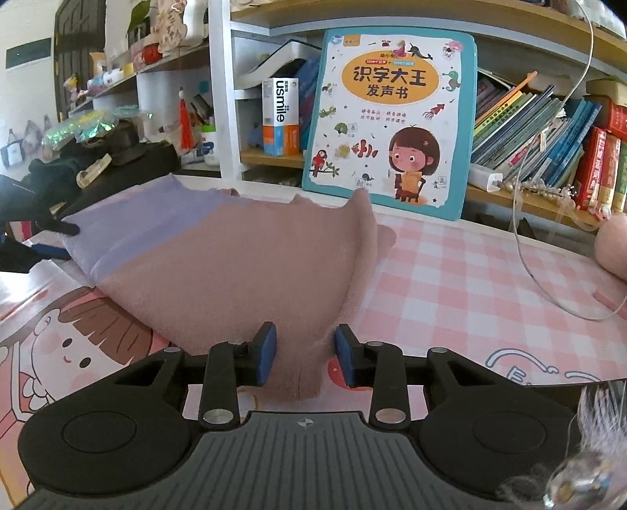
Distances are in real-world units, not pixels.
the point at (213,392) → the point at (183,344) length ... 3.9 inches
the counter located at (470,282) camera depth ... 9.1 inches
